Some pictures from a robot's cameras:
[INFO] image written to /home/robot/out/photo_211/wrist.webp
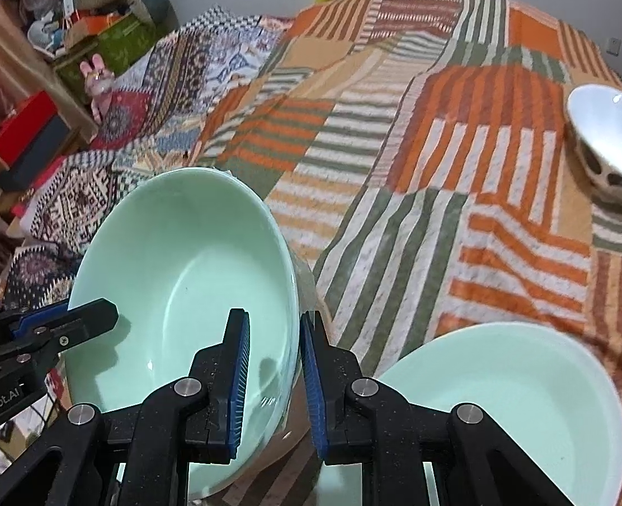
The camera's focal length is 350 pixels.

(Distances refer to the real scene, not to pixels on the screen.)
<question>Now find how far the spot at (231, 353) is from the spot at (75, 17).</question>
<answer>They're about 170.9cm apart.</answer>
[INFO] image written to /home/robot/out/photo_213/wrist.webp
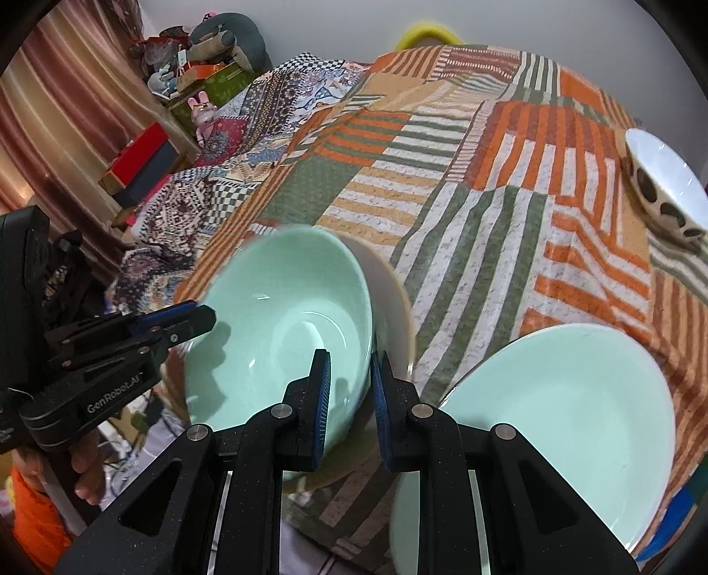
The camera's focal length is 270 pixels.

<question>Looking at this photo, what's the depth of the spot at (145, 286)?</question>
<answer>About 44.8cm from the camera.</answer>
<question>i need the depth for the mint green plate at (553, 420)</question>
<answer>Around 10.5cm.</answer>
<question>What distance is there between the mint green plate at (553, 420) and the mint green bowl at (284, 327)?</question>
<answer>Looks like 17.5cm.</answer>
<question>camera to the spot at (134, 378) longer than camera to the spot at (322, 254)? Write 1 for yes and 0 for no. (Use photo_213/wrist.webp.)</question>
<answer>0</answer>
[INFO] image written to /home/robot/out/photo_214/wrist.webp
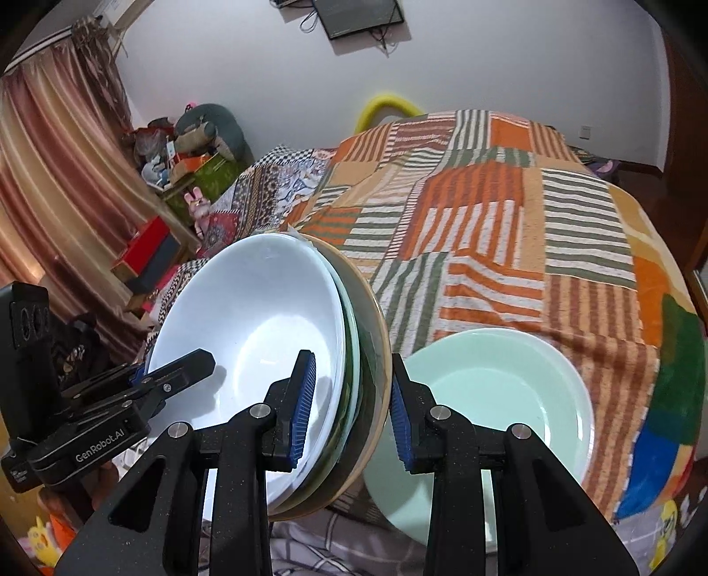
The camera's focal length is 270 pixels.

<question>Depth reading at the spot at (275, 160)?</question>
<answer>Depth: 90.5cm.</answer>
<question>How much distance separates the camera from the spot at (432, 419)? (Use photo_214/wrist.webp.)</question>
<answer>It's about 7.4cm away.</answer>
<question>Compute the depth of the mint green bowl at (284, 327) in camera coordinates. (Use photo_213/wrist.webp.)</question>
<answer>Roughly 17.4cm.</answer>
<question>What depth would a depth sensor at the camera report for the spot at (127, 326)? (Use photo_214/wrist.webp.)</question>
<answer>Estimated at 126.5cm.</answer>
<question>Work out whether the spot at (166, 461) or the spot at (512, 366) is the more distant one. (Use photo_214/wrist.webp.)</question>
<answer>I think the spot at (512, 366).</answer>
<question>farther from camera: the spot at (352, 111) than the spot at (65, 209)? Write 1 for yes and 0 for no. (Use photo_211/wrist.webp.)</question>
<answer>0</answer>
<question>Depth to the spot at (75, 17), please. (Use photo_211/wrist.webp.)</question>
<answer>I'd estimate 99.0cm.</answer>
